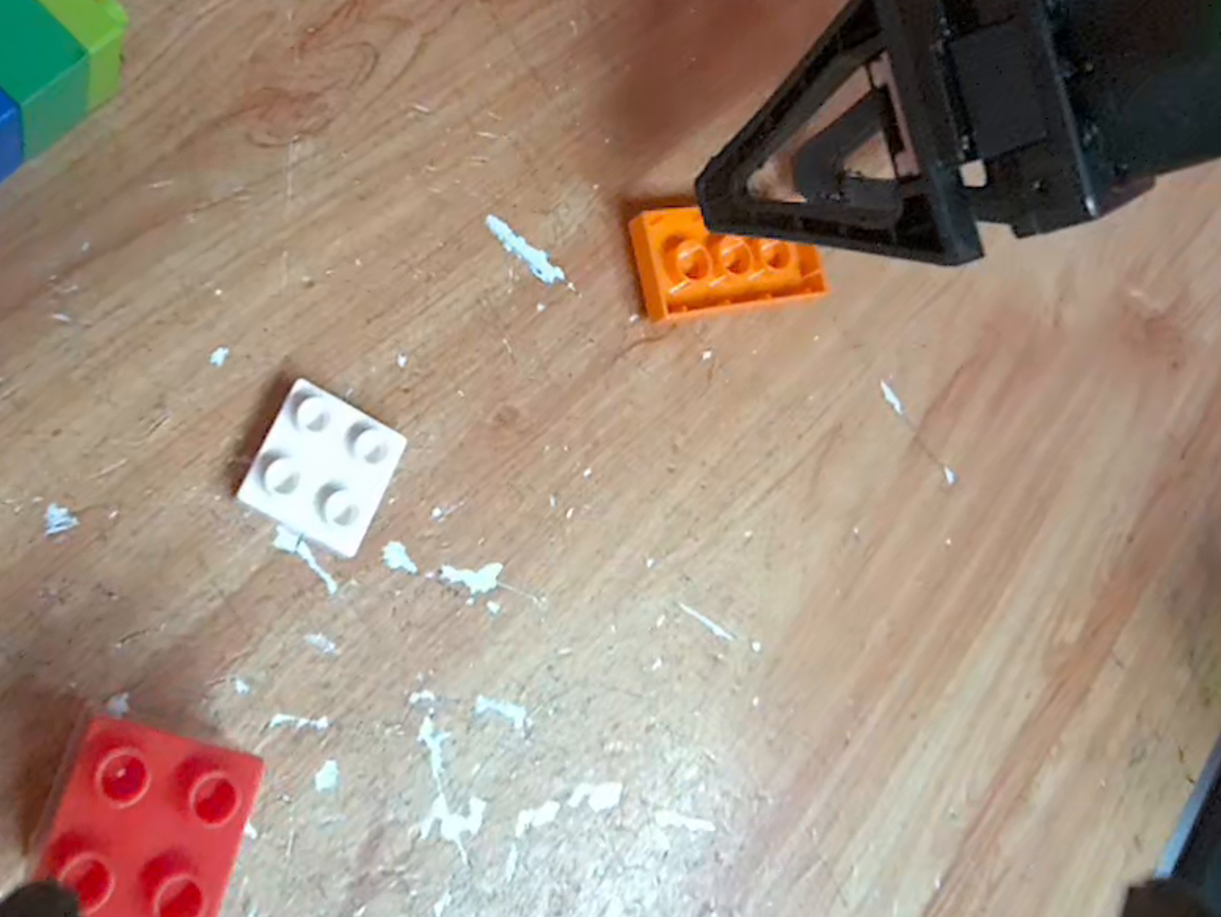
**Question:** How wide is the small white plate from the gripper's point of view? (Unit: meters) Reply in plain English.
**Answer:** 0.032 metres or so.

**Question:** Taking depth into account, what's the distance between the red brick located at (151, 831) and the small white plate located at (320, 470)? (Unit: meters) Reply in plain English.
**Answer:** Somewhere around 0.091 metres.

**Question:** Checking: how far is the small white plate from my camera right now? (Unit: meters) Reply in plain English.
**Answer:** About 0.260 metres from the camera.

